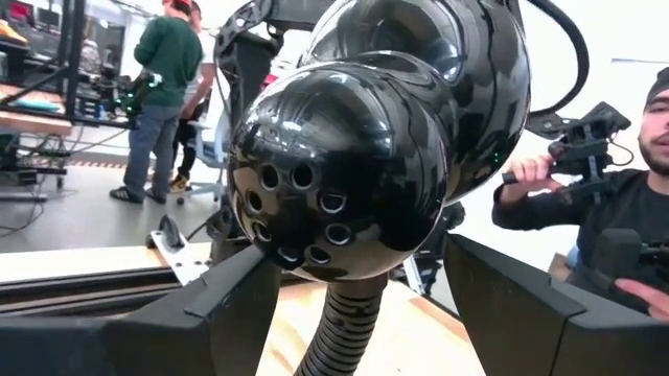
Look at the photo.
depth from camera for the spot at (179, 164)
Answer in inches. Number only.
120.9

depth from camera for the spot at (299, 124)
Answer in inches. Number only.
2.7

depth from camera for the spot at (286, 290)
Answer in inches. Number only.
22.5

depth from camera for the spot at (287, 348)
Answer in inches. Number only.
17.3

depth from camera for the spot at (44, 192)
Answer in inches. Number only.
91.4

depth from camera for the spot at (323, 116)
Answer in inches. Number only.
2.7

